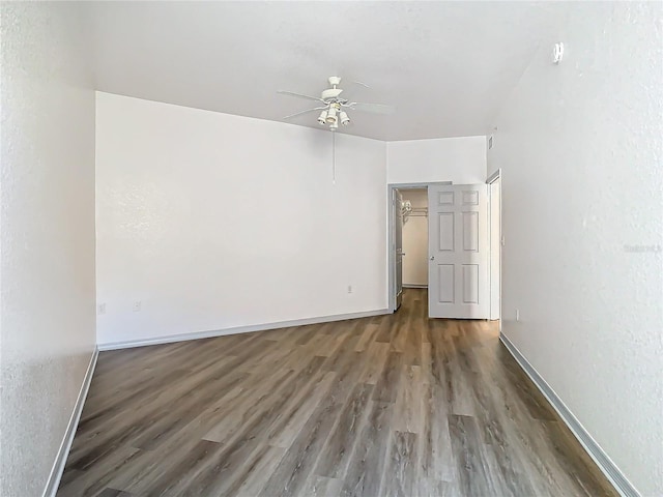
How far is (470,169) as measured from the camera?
5.91 m

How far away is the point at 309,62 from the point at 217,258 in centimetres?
264

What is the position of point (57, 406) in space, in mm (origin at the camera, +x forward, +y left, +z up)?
(2090, 1488, -858)

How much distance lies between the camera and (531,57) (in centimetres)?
326

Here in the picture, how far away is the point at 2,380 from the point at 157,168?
11.8ft

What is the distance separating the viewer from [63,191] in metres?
2.46

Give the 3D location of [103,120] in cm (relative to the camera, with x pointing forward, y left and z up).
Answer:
(425, 252, 141)

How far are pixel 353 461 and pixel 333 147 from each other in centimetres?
453

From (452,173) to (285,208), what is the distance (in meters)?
2.66

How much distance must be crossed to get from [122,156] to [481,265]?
501 cm

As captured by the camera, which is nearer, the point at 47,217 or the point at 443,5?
the point at 47,217

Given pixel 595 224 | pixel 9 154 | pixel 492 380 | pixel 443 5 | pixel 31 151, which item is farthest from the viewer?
pixel 492 380

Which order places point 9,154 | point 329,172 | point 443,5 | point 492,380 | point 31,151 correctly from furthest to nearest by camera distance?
point 329,172, point 492,380, point 443,5, point 31,151, point 9,154

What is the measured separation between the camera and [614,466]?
6.30 feet

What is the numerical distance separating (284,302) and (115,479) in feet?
11.5

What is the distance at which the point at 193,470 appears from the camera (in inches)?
80.7

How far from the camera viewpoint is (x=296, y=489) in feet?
6.26

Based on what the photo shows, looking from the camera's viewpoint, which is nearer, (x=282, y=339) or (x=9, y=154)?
(x=9, y=154)

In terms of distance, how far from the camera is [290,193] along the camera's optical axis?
17.9 feet

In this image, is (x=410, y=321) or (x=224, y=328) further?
(x=410, y=321)

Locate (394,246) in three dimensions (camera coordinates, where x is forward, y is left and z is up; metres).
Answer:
(6.43, -1.05, 0.03)

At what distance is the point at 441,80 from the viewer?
3.77 metres

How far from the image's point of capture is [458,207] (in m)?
5.89
